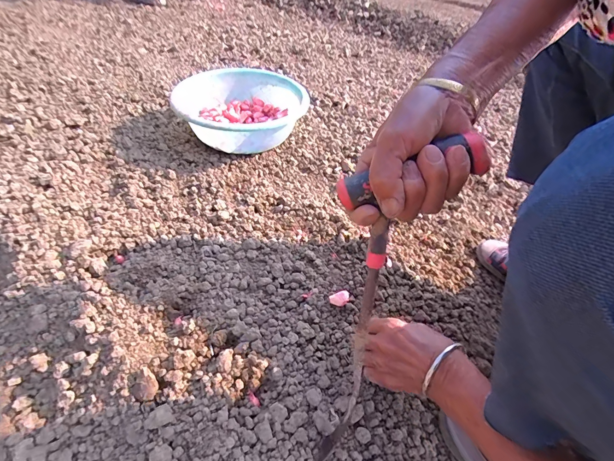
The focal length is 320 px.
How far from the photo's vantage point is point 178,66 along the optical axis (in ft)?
3.90

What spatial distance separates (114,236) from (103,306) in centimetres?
13.7

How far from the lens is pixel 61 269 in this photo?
1.637ft

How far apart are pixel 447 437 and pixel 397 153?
1.127ft

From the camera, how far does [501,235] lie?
676mm

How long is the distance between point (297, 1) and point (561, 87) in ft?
7.45

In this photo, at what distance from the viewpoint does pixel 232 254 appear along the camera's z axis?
552 millimetres

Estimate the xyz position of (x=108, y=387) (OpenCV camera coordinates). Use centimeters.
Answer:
(-24.5, 19.4, 39.8)

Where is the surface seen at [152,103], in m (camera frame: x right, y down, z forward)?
(-0.456, -0.374, 0.955)

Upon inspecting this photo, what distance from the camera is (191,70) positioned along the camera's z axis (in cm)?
119.4

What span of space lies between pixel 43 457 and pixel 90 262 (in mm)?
248

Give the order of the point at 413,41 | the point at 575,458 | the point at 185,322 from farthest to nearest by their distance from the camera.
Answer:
the point at 413,41, the point at 185,322, the point at 575,458

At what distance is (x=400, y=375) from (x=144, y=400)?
30.3 centimetres

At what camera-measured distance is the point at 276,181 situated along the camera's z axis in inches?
28.76

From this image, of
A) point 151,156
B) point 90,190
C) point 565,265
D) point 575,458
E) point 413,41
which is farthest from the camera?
point 413,41

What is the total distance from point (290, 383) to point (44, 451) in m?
0.30

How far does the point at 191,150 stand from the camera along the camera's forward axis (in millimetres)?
784

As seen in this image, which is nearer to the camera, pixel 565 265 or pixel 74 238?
pixel 565 265

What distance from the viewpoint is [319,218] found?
636 millimetres

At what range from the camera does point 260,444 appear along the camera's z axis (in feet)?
1.17

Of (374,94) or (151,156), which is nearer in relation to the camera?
(151,156)

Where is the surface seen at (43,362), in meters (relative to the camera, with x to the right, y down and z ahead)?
(-0.355, 0.177, 0.434)

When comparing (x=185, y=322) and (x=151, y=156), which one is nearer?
(x=185, y=322)
